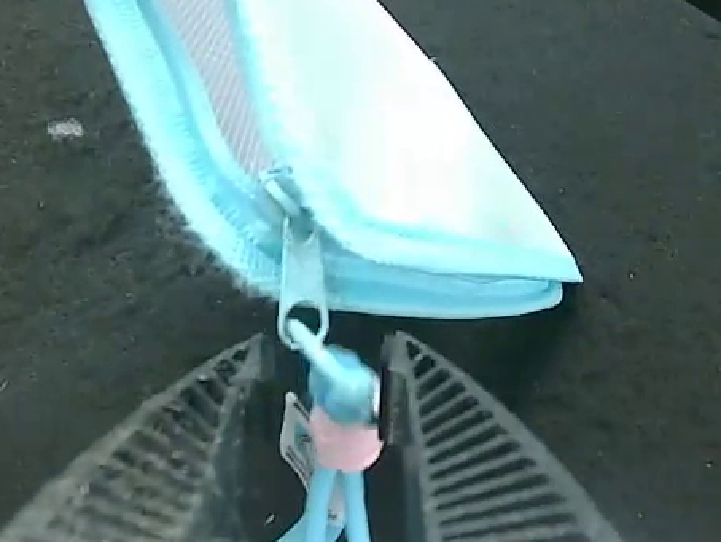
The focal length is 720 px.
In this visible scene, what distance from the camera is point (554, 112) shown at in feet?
1.10

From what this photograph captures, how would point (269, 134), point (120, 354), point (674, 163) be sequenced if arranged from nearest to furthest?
point (269, 134)
point (120, 354)
point (674, 163)

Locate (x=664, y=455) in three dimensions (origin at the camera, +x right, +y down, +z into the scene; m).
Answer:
(0.099, 0.060, 0.244)

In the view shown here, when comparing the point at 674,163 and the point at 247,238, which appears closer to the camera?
the point at 247,238

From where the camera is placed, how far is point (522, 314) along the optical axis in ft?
0.87

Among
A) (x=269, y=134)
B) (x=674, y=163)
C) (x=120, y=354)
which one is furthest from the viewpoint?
(x=674, y=163)

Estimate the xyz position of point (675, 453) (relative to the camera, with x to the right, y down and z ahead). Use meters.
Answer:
(0.103, 0.059, 0.245)

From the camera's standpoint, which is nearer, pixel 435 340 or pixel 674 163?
pixel 435 340

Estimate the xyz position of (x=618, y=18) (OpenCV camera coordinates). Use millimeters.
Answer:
(141, -138, 394)

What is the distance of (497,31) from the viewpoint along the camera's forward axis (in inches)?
14.46

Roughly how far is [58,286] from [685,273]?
9.25 inches

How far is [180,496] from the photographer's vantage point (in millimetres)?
93

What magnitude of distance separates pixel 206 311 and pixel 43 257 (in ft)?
0.19

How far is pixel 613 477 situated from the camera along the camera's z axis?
23.6cm

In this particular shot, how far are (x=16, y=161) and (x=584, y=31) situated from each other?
287mm

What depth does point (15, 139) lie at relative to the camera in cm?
26.7

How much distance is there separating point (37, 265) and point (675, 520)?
22.0cm

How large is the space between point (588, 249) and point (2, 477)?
0.22 m

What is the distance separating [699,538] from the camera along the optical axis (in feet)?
0.75

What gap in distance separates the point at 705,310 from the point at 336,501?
196 mm

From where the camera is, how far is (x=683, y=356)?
0.880ft

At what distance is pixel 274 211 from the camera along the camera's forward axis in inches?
5.81
